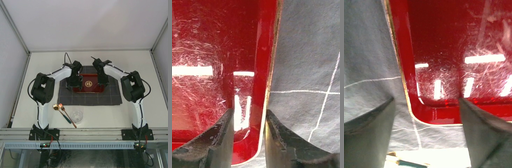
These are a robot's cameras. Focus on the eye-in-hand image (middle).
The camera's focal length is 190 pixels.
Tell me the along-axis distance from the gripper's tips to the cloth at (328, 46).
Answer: 2.0 cm forward.
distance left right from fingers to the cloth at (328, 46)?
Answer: About 5.3 cm to the right.
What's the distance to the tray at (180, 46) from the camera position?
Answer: 11.7 cm or so.
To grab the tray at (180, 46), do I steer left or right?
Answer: From what I can see, left.
